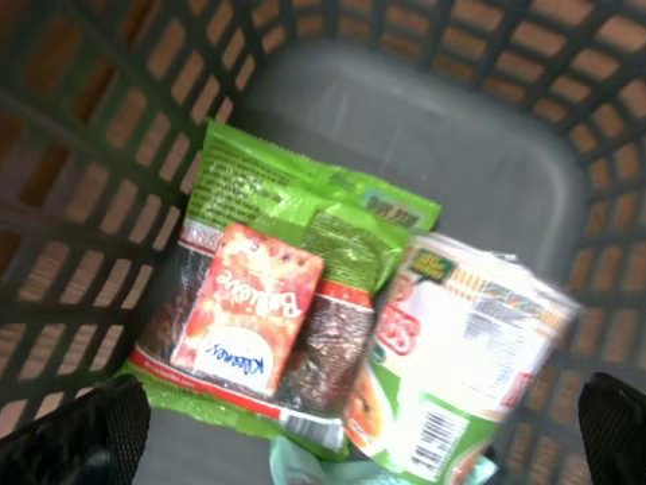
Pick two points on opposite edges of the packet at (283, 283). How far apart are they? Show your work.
Physical size ≈ 15.8 cm
Edge pixels: (234, 426), (324, 165)
Size in pixels = √((324 - 234)² + (426 - 165)²) = 276 px
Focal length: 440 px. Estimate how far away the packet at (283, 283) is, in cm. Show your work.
Distance from the camera = focal length · physical size / size in pixels = 440 · 15.8 / 276 = 25.2 cm
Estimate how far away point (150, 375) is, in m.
0.24
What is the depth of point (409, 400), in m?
0.20
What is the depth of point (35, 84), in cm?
13.9
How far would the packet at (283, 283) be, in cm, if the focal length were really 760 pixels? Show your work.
Distance from the camera = focal length · physical size / size in pixels = 760 · 15.8 / 276 = 43.5 cm
